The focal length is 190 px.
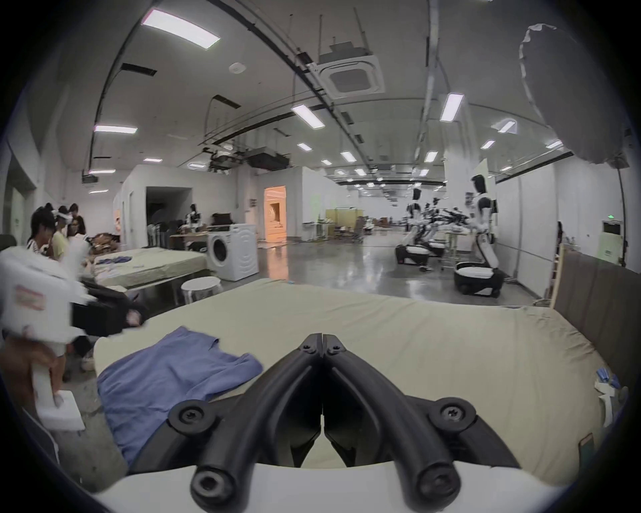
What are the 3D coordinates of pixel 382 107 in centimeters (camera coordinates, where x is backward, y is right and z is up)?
(-513.8, 218.3, 528.5)

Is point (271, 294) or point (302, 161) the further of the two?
point (302, 161)

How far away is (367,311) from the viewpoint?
82.5 cm

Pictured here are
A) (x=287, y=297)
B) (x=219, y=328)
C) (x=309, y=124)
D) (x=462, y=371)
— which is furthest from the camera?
(x=309, y=124)

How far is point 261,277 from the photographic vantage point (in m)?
3.041

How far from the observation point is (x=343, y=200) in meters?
7.987

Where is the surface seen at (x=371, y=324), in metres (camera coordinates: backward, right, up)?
(-0.707, 0.204, -0.270)

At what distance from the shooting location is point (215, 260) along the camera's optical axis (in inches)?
106.79

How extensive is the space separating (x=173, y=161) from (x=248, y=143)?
3165mm

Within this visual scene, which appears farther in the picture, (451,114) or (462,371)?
(451,114)

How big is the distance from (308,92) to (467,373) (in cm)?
639.8

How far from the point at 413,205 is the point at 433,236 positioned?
1.900 m

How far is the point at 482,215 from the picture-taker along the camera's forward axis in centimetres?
174.1

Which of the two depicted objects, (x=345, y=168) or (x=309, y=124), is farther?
(x=345, y=168)

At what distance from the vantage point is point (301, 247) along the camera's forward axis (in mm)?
6382

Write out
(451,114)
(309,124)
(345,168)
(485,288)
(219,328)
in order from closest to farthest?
(219,328) < (485,288) < (451,114) < (309,124) < (345,168)

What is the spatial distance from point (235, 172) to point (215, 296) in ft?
26.345

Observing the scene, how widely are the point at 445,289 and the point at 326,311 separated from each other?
7.388 feet

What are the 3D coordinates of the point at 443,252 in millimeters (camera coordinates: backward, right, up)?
(-4248, 3164, 116)

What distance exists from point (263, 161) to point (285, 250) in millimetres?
3618

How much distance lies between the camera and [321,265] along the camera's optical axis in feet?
13.121

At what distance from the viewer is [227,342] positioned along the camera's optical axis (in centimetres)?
56.6

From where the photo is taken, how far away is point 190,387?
0.334 metres
